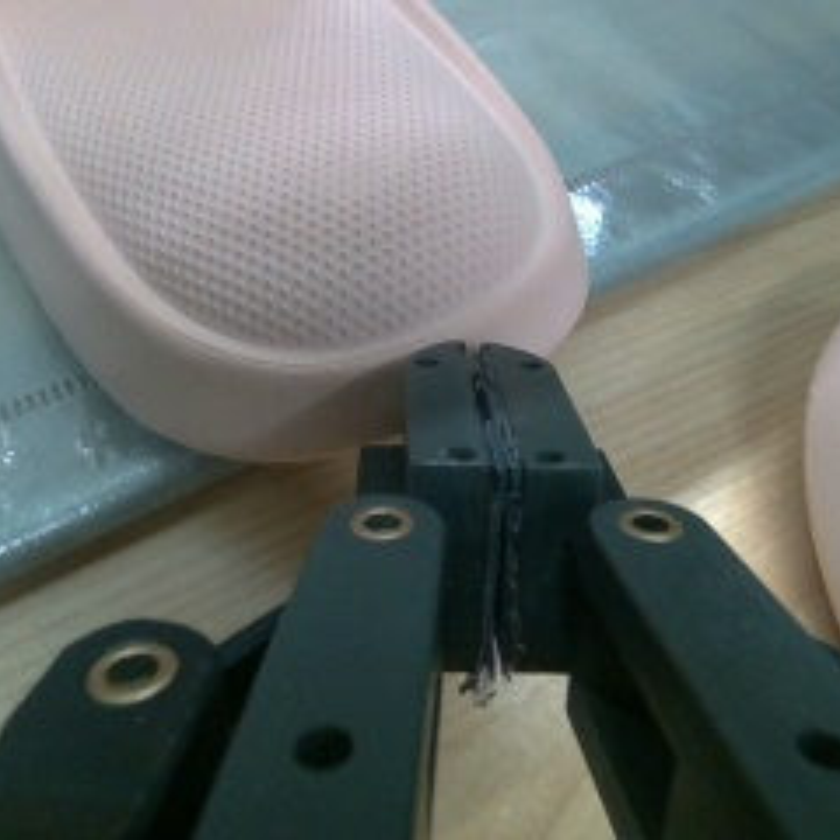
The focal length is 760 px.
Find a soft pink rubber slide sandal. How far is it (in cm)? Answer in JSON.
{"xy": [267, 169], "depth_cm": 12.0}
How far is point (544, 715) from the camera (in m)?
0.119
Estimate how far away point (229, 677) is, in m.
0.063
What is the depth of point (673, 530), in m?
0.074
